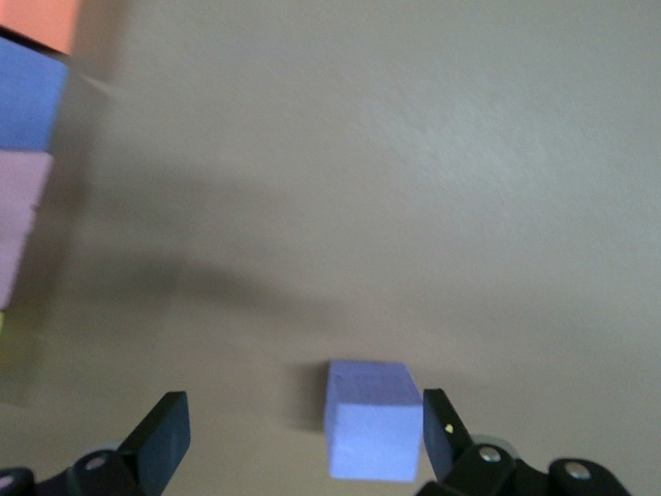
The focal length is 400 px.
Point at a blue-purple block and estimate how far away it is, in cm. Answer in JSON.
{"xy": [33, 78], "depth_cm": 23.4}
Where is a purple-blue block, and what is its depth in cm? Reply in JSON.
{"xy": [373, 415], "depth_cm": 26.3}
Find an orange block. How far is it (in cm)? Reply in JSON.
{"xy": [46, 21], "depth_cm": 23.0}
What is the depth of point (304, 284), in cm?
29.8
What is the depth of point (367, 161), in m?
0.28
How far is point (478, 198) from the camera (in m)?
0.29
